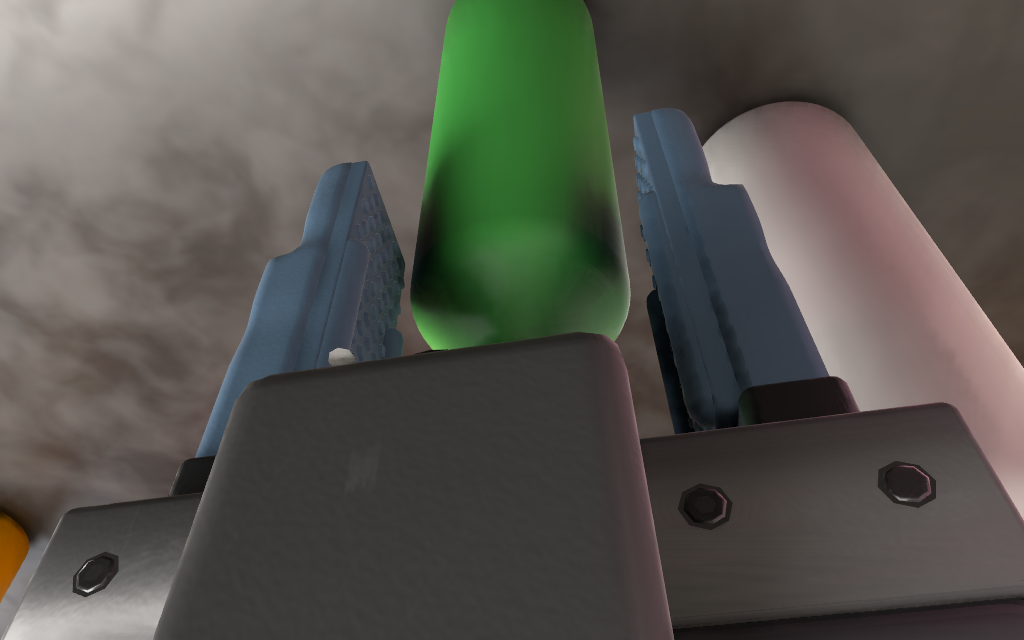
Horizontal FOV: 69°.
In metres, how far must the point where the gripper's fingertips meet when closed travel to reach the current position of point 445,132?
0.032

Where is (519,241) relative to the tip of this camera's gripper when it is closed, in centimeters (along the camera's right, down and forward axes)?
(0.2, 1.1, -1.4)

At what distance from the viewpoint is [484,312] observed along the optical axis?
144mm

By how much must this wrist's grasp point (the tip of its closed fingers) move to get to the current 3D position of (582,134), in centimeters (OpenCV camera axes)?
(1.7, -1.6, 1.5)

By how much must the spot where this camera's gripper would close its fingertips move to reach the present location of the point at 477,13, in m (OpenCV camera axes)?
(-0.009, -0.060, 0.052)

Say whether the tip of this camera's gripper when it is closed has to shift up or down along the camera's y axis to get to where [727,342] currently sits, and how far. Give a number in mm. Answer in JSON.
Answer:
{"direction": "down", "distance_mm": 29}

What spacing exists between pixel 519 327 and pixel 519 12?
104mm

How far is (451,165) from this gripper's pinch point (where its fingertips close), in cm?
1.7

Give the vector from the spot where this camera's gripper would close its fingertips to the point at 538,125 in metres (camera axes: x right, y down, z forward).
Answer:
(0.006, -0.017, 0.010)

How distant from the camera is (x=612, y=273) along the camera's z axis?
0.149 meters

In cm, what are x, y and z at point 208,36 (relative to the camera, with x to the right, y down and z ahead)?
(-10.1, -9.4, 24.5)

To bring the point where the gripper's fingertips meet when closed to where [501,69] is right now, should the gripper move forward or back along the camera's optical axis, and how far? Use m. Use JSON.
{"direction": "forward", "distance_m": 0.026}

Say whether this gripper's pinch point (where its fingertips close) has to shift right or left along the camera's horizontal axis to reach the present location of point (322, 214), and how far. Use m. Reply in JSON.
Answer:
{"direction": "left", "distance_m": 0.035}

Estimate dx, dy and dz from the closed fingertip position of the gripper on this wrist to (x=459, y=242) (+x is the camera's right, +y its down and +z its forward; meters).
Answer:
(-0.010, 0.011, -0.011)

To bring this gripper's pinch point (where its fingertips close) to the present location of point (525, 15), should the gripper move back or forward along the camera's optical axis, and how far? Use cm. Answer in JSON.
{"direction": "forward", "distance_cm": 4.4}

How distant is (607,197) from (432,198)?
0.127 ft

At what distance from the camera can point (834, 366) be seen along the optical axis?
16.9 cm

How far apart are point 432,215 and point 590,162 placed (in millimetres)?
38

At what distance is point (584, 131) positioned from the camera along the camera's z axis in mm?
172

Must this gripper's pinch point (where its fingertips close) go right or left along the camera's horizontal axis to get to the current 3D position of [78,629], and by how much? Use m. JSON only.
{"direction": "left", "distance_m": 0.041}
